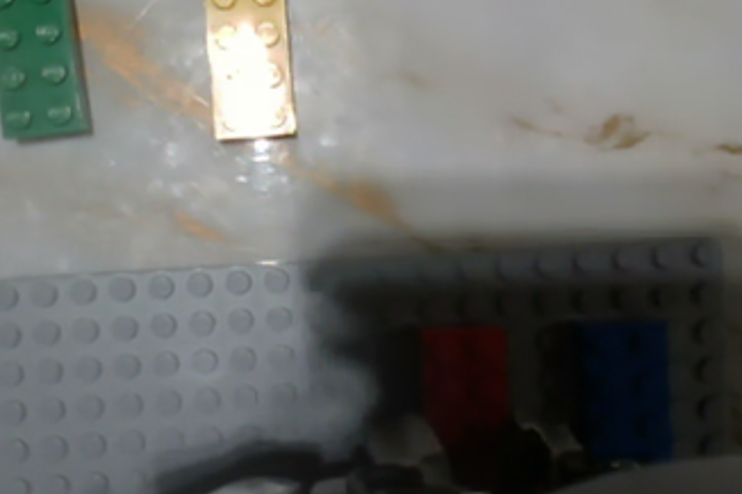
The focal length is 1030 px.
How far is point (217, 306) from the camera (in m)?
0.213
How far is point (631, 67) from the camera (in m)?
0.214
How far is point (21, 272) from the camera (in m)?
0.215
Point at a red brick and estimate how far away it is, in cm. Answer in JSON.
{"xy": [470, 376], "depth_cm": 20.8}
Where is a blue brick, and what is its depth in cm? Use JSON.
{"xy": [629, 385], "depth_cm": 20.5}
